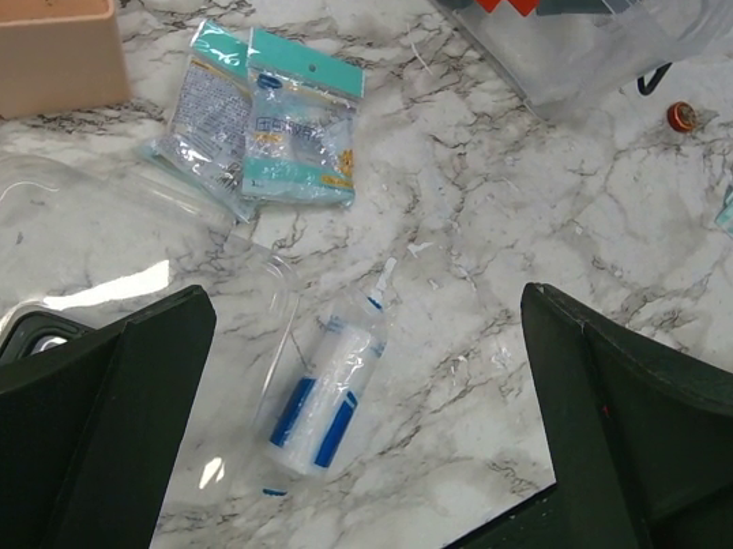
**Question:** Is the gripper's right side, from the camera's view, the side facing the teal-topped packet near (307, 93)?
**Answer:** no

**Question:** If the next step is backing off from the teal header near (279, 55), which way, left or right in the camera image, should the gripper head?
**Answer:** right

